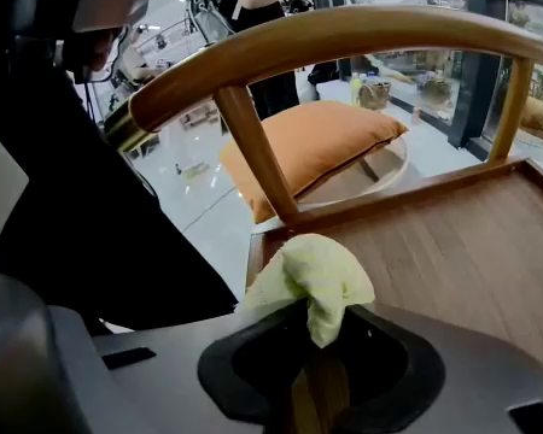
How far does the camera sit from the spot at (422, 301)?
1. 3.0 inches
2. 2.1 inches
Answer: 1.
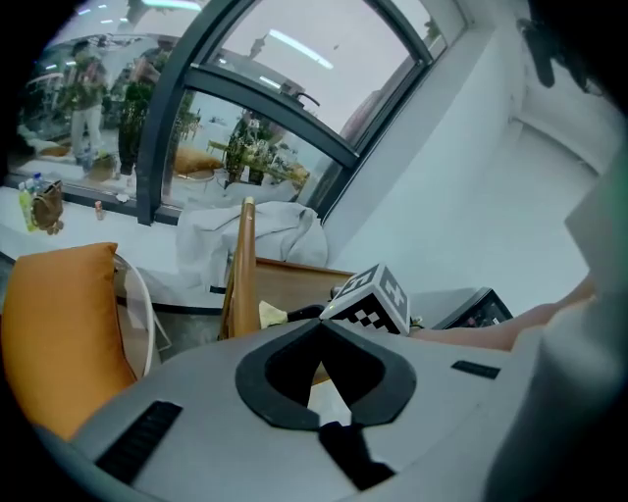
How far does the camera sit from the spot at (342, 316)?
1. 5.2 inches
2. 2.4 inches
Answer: 1.
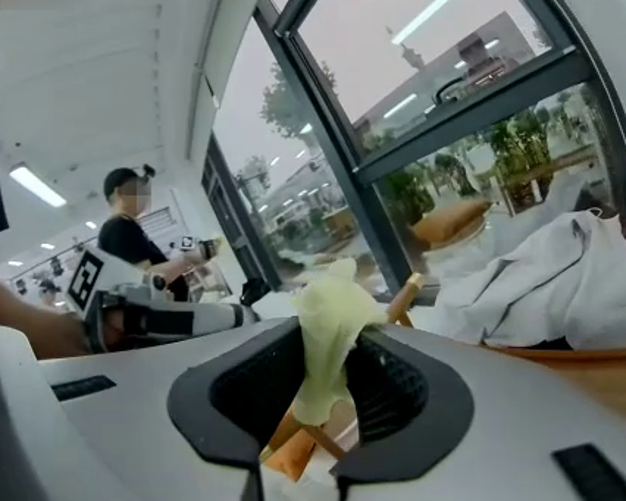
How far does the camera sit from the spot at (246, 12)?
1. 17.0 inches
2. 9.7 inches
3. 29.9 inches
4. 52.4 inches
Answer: 3.
